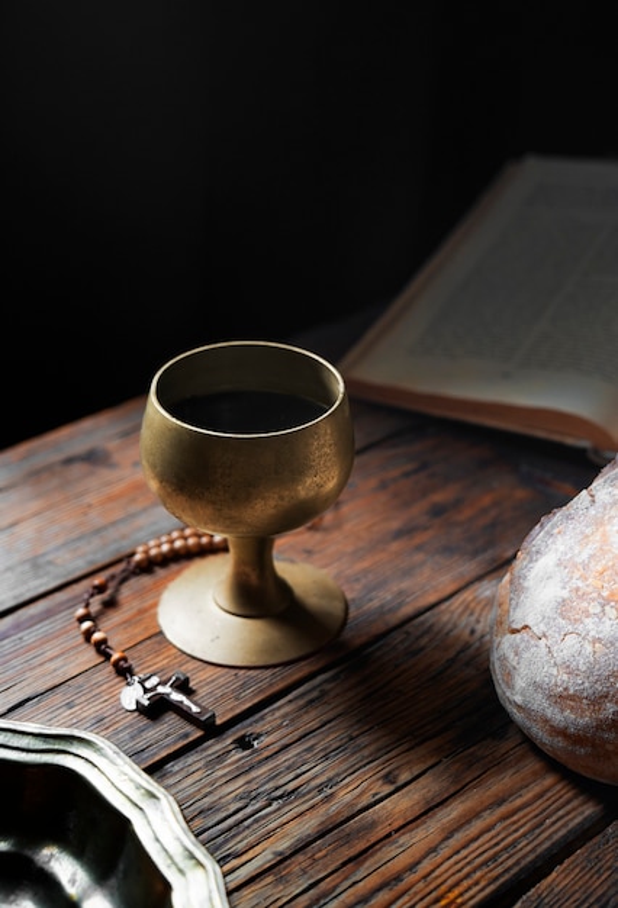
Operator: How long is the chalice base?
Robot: Somewhere around 8.0 cm.
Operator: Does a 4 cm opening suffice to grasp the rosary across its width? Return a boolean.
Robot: false
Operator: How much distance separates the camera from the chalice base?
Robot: 71.3 cm from the camera.
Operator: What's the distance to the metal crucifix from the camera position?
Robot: Looks like 67.8 cm.
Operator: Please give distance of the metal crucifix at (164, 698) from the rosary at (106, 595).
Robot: Estimated: 8.2 cm.
